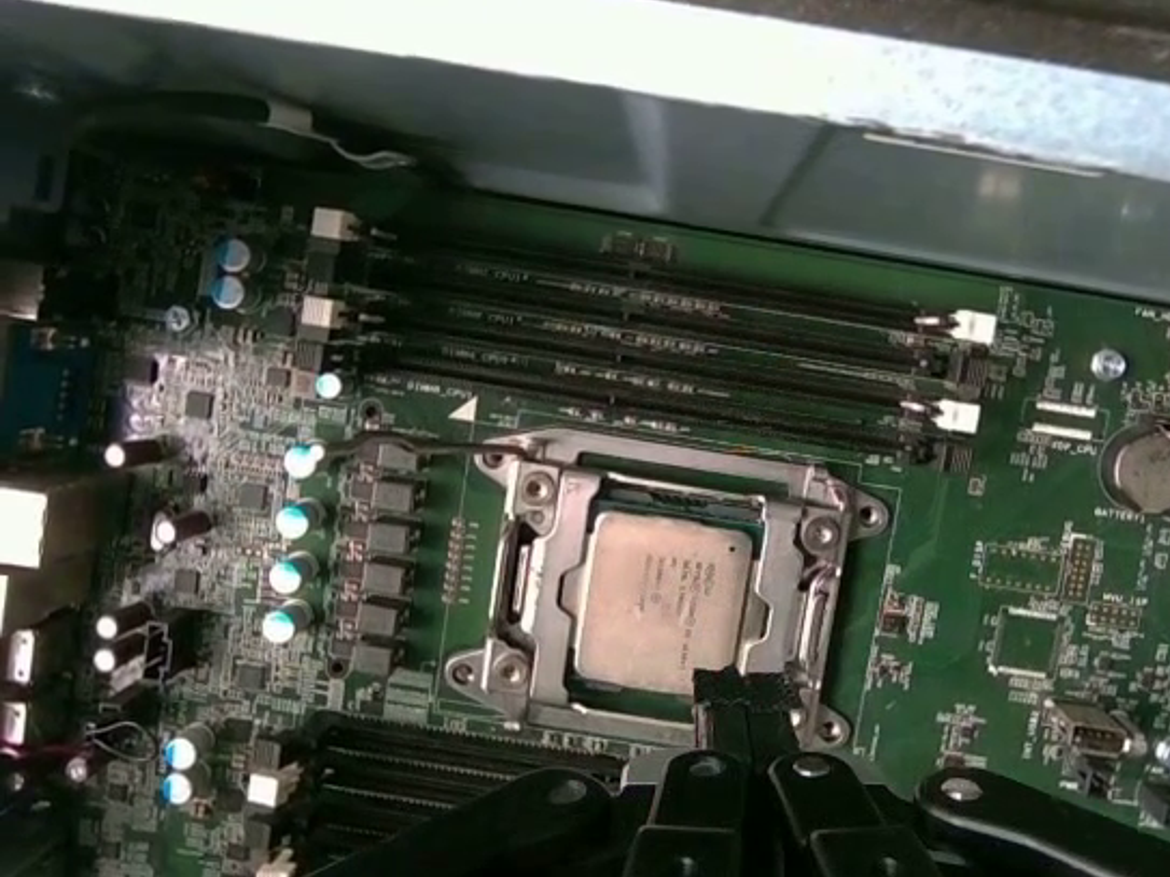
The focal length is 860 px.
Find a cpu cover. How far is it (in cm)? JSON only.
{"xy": [524, 580], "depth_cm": 20.8}
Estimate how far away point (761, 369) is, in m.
0.208
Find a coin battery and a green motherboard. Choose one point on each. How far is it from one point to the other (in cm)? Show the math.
Coin battery: pixel (1145, 470), depth ~ 20.5 cm
Green motherboard: pixel (1035, 563), depth ~ 21.3 cm
Gap in the image plane ~ 3.4 cm
Depth gap = 21.3 - 20.5 = 0.8 cm
Distance = sqrt(gap in the image plane**2 + depth gap**2) = sqrt(3.4**2 + 0.8**2) = 3.5 cm
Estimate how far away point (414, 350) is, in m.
0.210
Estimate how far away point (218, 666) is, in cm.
21.6
